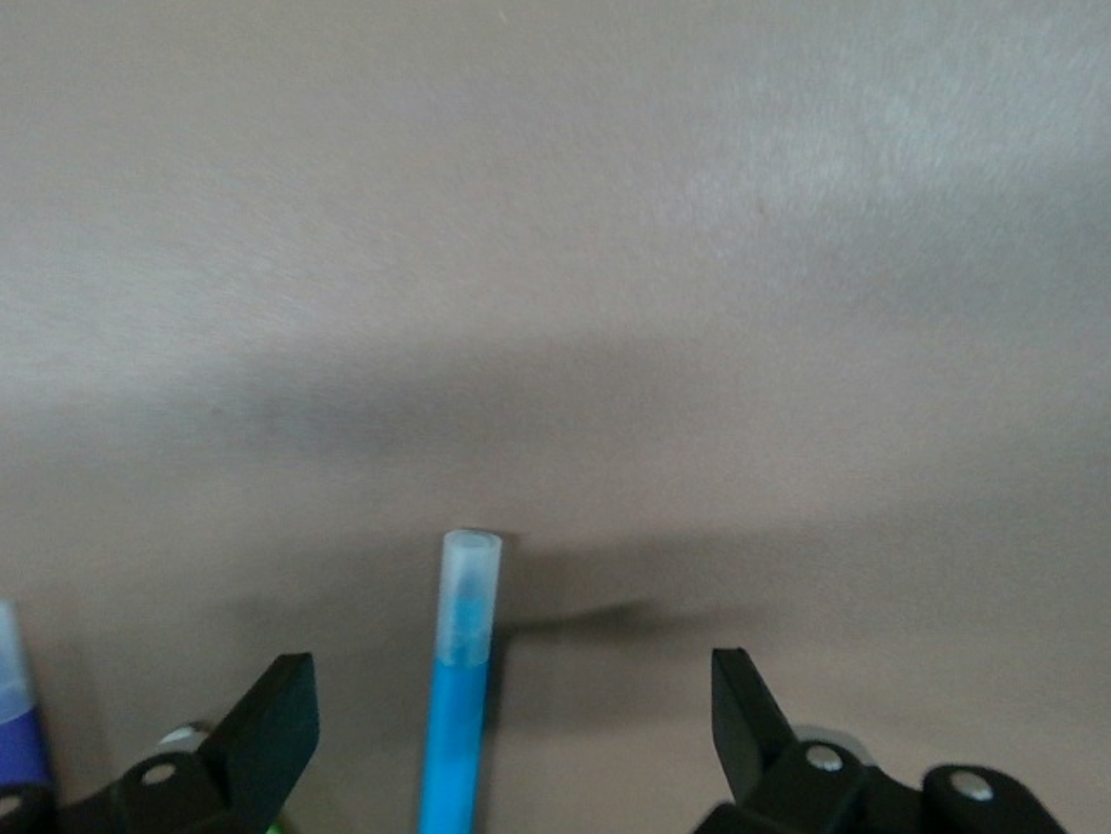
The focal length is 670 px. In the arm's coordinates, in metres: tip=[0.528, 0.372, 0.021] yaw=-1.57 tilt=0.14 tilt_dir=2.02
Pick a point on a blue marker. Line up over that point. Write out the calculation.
Blue marker: at (473, 555)
Going straight down, the gripper lands at: (532, 614)
Error right in the picture ≈ -0.016 m
Error up in the picture ≈ 0.019 m
Picture right, in the arm's axes = (cos(yaw), sin(yaw)) = (cos(-1.57), sin(-1.57)) = (0.001, -1.000)
Picture up, in the arm's axes = (-sin(yaw), cos(yaw)) = (1.000, 0.001)
Move = error right * picture right + error up * picture up = -0.016 * (0.001, -1.000) + 0.019 * (1.000, 0.001) = (0.019, 0.016) m
New position = tip + move = (0.528, 0.372) + (0.019, 0.016) = (0.547, 0.388) m
Length of the move = sqrt(0.019^2 + 0.016^2) = 0.025 m
Lined up before moving (within 0.02 m)? 0.025 >= 0.02, so no
